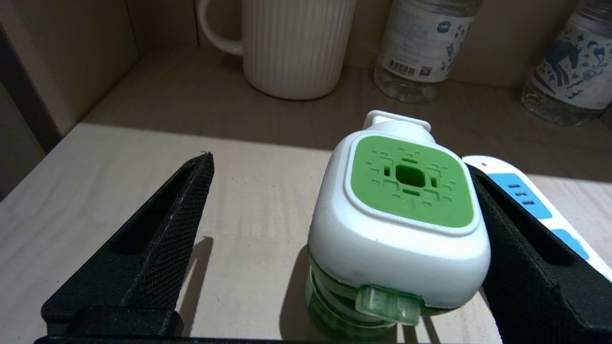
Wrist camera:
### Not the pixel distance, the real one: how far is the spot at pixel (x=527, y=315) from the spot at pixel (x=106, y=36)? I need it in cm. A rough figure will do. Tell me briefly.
It comes to 29 centimeters.

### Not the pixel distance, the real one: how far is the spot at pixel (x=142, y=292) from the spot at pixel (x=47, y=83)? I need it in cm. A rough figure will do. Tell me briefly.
It comes to 18 centimeters.

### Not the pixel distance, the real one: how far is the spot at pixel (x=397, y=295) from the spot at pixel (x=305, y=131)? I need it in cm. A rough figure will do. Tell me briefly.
It comes to 17 centimeters.

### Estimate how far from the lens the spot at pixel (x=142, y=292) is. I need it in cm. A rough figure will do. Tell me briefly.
That's 7 centimeters.

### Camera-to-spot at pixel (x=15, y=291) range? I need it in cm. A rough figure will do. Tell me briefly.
13 centimeters.

